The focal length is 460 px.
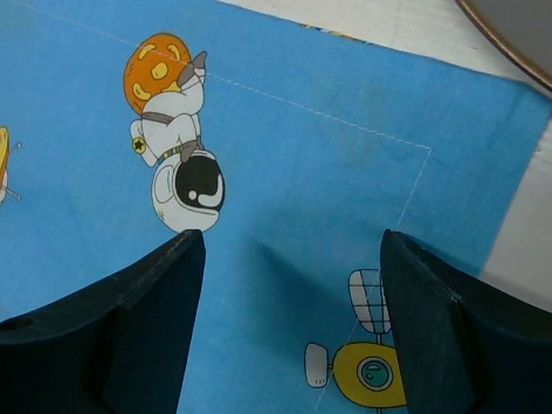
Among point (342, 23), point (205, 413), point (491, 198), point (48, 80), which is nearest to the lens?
point (491, 198)

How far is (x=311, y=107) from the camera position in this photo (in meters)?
0.16

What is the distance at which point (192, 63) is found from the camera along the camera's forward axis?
0.606 feet

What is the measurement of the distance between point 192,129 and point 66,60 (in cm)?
8.3

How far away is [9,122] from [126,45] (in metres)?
0.08

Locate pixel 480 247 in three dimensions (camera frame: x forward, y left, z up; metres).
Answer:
(0.139, -0.062, -0.012)

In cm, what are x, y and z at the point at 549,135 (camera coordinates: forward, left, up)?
(13.0, -8.0, 2.1)

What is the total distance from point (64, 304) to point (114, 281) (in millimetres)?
13

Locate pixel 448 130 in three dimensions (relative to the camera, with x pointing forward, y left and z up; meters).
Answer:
(0.143, -0.055, 0.024)

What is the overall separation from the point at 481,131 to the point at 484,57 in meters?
0.02

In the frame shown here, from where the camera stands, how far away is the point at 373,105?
15.3 centimetres

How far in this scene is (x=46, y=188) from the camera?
0.22 meters

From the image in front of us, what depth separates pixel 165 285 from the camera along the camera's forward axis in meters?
0.11

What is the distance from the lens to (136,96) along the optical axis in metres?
0.20

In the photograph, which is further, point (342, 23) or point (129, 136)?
point (129, 136)

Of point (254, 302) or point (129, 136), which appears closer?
point (254, 302)

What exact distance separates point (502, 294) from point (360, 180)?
0.07 meters

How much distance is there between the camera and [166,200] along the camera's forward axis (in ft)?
0.62

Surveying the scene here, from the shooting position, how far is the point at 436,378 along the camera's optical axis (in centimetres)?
9.2

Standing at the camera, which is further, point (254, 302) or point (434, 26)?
point (254, 302)

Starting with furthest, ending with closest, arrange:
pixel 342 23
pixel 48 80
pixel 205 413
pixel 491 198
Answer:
pixel 48 80
pixel 205 413
pixel 342 23
pixel 491 198

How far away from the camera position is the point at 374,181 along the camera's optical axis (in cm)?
15.3

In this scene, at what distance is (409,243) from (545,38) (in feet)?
0.21
